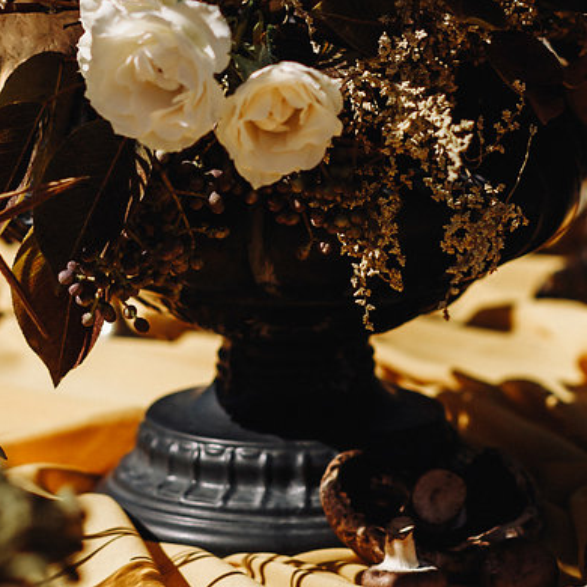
### Does the black urn vase lie beyond 600mm of the camera?
yes

### what is distance of the surface at x=127, y=35 to the camera
Tell me briefly.
Around 760mm.

### distance camera the surface at x=560, y=27
Tell me briefly.
It's about 848mm away.

### How far is the surface at x=286, y=100 from me, looking through this camera? Tell me briefly.
Roughly 776mm from the viewpoint.

### Straight-line distance, the surface at x=234, y=264 to the black urn vase @ x=310, y=368? Tell me briefly.
It's about 82mm.

### Please verify whether the lens is less than 500mm from the surface at x=234, y=264.
no

